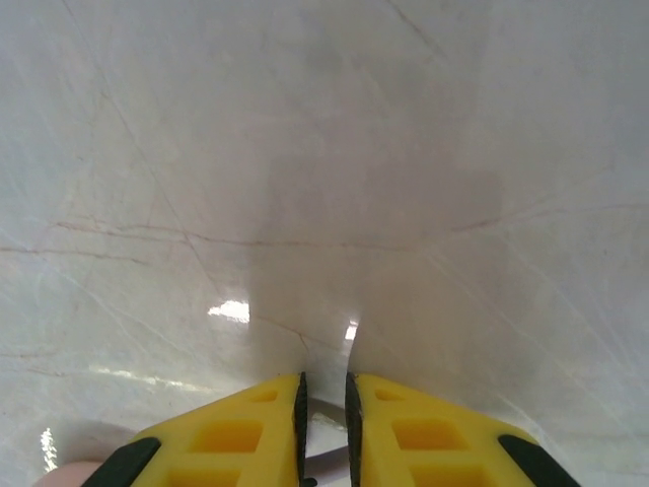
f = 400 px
what is distance of point <376, 172> to the camera
Answer in inches. Number only.
Answer: 3
From point <145, 438>, how far is point <337, 408>, in inches? Number only.
Answer: 2
distance camera point <307, 412>
Answer in inches. Number only.
Answer: 4
Depth check: which is nearer the camera, point <526, 423> or point <145, 438>?
Answer: point <145, 438>
